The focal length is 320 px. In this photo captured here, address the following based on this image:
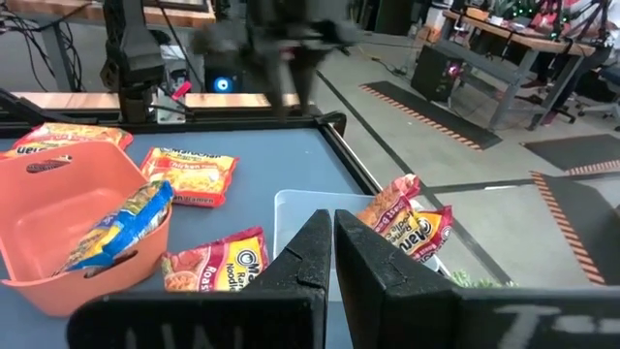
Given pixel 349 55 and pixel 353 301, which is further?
pixel 349 55

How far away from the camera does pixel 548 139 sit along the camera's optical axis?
299.4cm

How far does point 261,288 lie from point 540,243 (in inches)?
86.39

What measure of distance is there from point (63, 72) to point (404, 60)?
4.00 metres

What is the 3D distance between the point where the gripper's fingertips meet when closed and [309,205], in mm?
324

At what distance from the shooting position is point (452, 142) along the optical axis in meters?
2.65

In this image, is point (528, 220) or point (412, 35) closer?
point (528, 220)

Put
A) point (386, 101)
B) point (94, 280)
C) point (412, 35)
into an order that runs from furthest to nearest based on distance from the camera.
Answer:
point (412, 35), point (386, 101), point (94, 280)

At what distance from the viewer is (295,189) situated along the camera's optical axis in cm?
52.5

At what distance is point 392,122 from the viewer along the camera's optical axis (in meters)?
2.81

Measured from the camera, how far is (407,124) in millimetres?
2812

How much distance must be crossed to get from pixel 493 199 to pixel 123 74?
2.19m

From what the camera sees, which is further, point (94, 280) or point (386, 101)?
point (386, 101)

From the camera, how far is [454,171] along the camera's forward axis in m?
2.28

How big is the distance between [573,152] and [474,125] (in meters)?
0.86

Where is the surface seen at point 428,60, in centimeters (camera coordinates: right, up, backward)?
(129.5, 119.8, -338.6)

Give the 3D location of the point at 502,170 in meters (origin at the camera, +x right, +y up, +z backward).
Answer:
(1.476, 0.018, -2.393)

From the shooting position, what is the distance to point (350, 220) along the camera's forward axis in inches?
3.76

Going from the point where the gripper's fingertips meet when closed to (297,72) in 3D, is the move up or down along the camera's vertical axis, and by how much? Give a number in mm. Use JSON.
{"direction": "up", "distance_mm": 129}

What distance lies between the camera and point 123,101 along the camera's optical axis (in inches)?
22.01

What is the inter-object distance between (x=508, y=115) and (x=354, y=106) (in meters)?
1.69

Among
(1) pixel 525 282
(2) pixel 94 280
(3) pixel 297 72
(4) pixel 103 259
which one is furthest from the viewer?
(1) pixel 525 282

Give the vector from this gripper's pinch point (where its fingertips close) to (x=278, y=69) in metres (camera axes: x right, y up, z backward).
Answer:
(-0.039, 0.120, -0.204)

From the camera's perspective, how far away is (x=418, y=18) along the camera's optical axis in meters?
5.31

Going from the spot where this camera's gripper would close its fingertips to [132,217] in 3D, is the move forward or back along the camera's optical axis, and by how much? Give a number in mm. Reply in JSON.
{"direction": "forward", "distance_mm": 183}

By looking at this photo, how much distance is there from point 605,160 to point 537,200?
4.284 ft

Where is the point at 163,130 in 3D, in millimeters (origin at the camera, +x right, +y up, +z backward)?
(-273, 79, -597)
